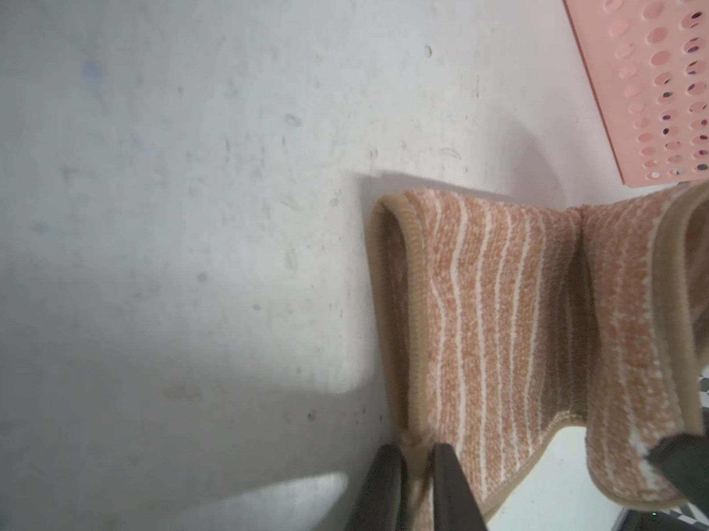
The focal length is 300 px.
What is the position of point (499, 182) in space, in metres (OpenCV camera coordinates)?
(0.069, -0.037, 0.136)

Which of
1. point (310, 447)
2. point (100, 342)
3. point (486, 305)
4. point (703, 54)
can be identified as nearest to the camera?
point (100, 342)

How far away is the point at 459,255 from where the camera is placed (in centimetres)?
9.6

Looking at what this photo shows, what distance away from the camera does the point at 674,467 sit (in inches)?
3.61

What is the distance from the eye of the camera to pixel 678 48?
162mm

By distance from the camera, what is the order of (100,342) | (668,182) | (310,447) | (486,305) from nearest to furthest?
1. (100,342)
2. (310,447)
3. (486,305)
4. (668,182)

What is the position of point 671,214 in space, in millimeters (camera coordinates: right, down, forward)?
(112, -17, 94)

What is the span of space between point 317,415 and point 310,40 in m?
0.091

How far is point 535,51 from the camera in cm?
15.9

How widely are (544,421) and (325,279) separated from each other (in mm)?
123

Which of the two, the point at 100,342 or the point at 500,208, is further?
the point at 500,208

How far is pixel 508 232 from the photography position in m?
0.108

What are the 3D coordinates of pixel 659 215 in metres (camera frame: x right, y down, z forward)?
(0.110, -0.017, 0.097)

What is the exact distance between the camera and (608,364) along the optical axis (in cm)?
11.0

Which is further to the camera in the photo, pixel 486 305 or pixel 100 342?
pixel 486 305

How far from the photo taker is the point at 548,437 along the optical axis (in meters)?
0.131

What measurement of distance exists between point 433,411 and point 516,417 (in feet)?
0.169

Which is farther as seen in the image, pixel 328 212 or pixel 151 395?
pixel 328 212

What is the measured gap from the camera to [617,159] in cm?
24.1

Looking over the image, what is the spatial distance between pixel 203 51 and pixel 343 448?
0.096 m

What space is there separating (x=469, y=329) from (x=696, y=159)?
10.61 inches

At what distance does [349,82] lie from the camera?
85 millimetres

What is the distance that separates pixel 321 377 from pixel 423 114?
8.8cm
